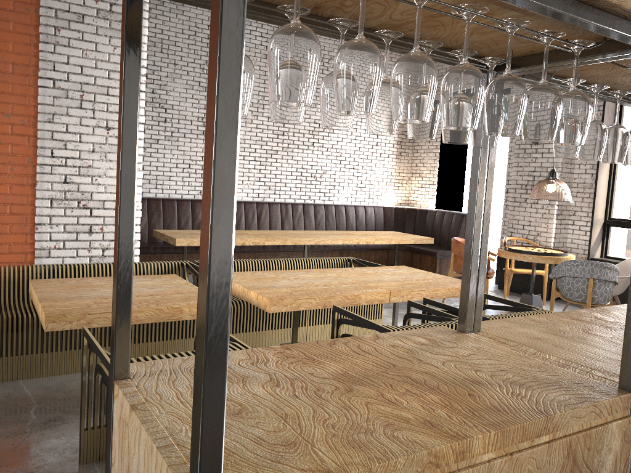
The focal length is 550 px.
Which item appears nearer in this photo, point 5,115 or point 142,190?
point 5,115

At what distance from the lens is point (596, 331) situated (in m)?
2.06

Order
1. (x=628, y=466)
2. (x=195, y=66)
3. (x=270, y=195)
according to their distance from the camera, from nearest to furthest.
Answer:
1. (x=628, y=466)
2. (x=195, y=66)
3. (x=270, y=195)

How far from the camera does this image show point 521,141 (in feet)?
27.7

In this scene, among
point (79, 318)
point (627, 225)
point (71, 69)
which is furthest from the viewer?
point (627, 225)

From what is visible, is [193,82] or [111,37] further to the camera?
[193,82]

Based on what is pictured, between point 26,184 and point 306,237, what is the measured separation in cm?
385

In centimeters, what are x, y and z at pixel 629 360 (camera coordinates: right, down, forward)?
(82, 35, 143)

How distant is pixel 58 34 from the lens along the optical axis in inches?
172

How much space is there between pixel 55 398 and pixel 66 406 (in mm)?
172

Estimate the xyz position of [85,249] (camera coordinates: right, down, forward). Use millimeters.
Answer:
(-1956, 202, 4644)

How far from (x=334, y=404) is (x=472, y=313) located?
0.87m

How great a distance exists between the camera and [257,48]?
909 centimetres

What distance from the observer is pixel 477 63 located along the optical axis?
1755 mm

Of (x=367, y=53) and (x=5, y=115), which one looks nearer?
(x=367, y=53)

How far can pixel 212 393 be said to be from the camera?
0.79m

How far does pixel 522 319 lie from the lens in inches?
85.9

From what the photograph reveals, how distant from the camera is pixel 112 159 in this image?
4676mm

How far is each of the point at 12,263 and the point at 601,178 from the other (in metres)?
7.39

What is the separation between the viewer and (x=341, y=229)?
9.70 metres

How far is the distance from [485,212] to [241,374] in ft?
3.36

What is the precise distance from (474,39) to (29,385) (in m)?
3.68

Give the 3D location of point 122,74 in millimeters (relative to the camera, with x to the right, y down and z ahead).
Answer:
(-435, -342, 1235)
